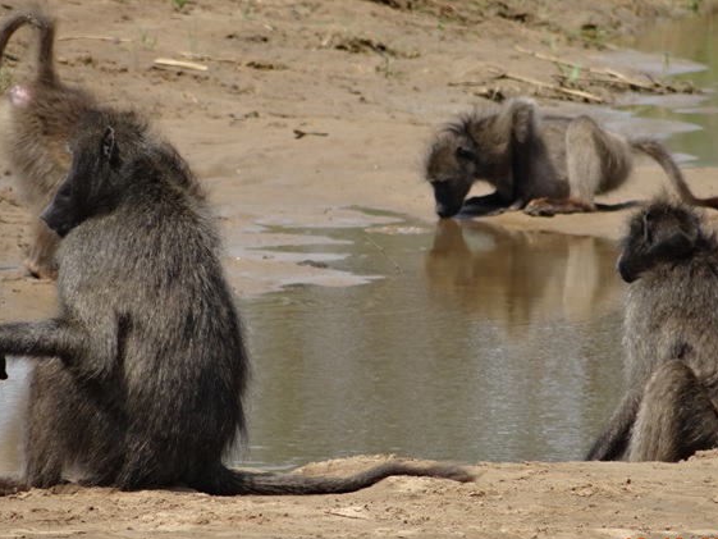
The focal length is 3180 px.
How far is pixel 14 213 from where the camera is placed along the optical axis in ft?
78.6

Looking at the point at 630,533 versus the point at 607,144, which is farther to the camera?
the point at 607,144

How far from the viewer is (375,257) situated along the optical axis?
23469mm

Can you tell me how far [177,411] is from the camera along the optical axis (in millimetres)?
11471

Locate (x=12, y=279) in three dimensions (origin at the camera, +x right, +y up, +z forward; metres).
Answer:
(-2.20, -0.07, 20.20)

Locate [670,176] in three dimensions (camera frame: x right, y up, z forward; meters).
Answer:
(2.62, 0.79, 26.78)

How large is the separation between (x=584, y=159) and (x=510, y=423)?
12.1 meters

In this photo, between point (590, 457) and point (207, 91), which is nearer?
point (590, 457)

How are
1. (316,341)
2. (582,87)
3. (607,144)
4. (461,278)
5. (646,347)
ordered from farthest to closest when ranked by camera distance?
(582,87) → (607,144) → (461,278) → (316,341) → (646,347)

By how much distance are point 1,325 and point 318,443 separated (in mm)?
3721

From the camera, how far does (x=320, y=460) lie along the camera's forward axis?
14380mm

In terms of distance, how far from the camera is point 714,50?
48421mm

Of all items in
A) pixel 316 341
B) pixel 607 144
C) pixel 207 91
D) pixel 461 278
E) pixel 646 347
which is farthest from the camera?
pixel 207 91

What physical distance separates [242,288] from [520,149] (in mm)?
8007

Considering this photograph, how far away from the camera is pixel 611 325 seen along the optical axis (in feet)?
66.0

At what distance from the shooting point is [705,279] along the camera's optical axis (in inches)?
534

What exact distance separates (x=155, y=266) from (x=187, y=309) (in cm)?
19

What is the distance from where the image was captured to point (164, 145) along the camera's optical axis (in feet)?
41.3

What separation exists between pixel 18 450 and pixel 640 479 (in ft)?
11.8

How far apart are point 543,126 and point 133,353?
58.7 ft

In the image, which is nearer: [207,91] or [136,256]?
[136,256]

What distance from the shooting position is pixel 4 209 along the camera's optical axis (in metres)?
24.1

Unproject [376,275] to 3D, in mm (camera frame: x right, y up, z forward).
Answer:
(126, -45, 22297)
